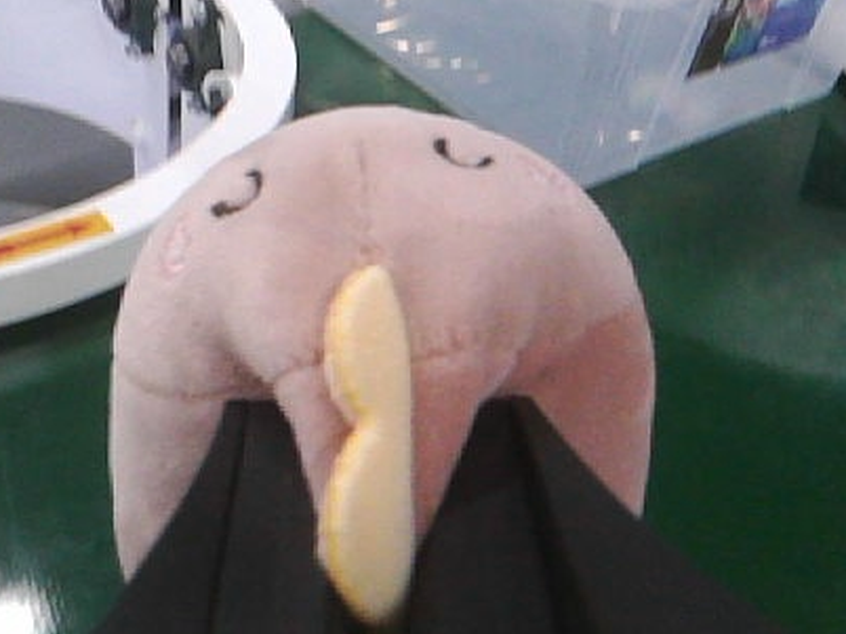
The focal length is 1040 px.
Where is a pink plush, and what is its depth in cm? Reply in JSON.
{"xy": [430, 230], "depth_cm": 11.6}
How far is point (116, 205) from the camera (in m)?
0.602
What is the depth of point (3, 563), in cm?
45.5
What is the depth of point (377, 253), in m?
0.114
